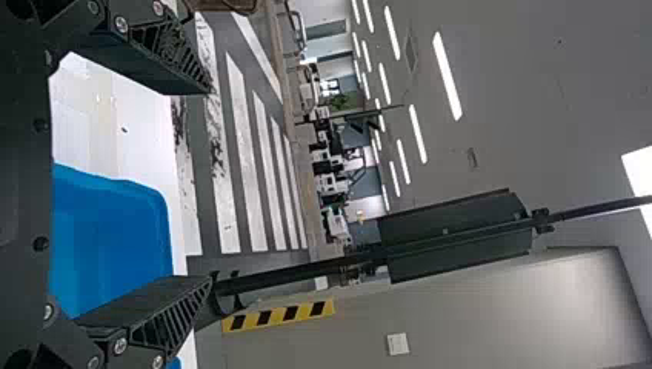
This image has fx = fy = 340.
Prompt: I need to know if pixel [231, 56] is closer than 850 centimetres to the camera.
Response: Yep

